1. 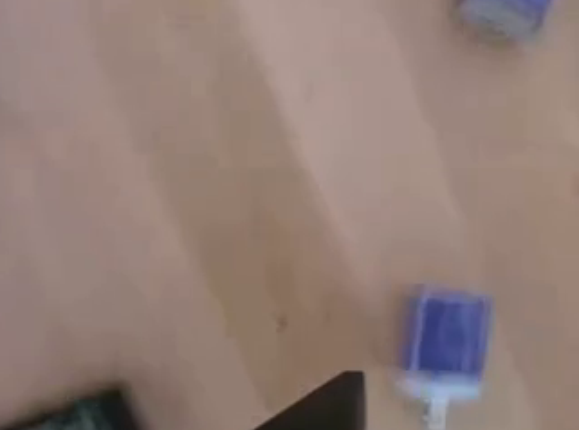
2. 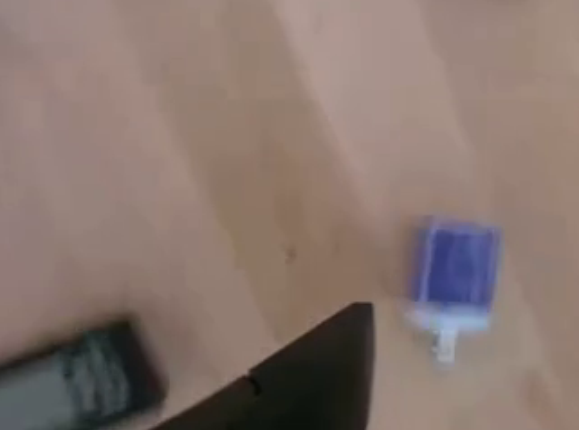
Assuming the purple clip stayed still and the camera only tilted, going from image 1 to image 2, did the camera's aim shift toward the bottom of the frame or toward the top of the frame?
toward the bottom of the frame

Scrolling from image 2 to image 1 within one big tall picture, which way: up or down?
up

